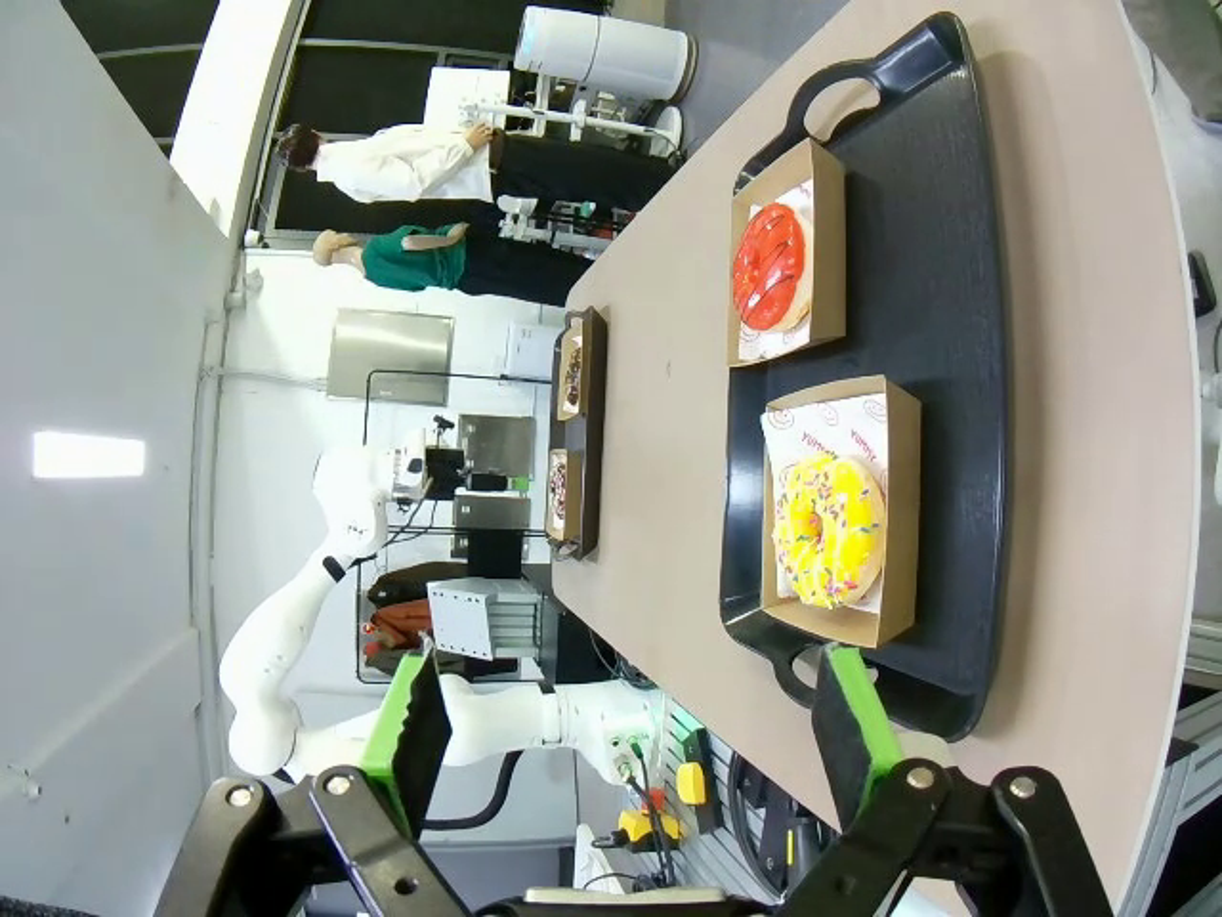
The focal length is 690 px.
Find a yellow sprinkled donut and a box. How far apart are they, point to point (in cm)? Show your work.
Yellow sprinkled donut: pixel (829, 505), depth ≈ 38.9 cm
Box: pixel (808, 163), depth ≈ 41.8 cm
Difference in the image plane ≈ 22.5 cm
Depth difference = 41.8 - 38.9 = 2.9 cm
Distance = √(difference in the image plane² + depth difference²) = √(22.5² + 2.9²) = 22.7 cm
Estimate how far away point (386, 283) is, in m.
2.943
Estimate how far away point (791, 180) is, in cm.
44.9
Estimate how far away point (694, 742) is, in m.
0.972
